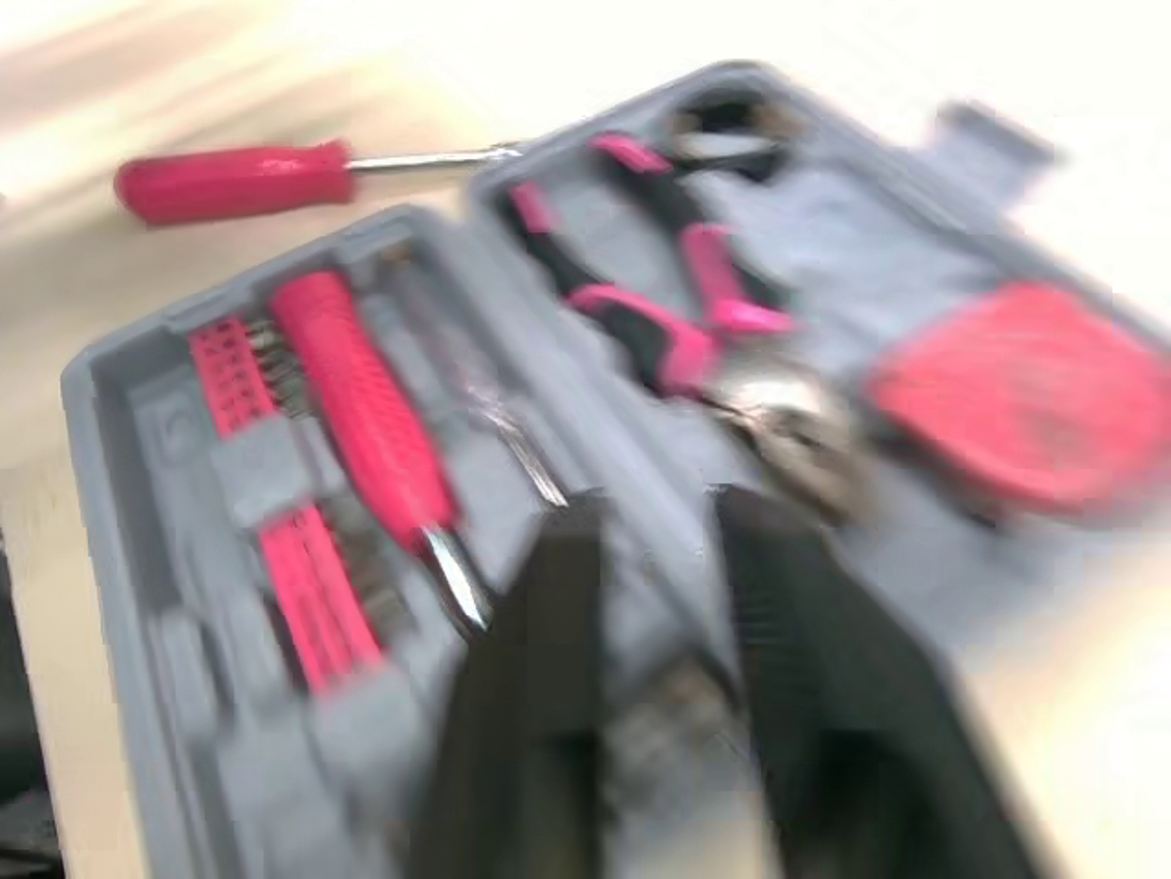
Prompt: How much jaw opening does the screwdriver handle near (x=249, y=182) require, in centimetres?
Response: 2.3 cm

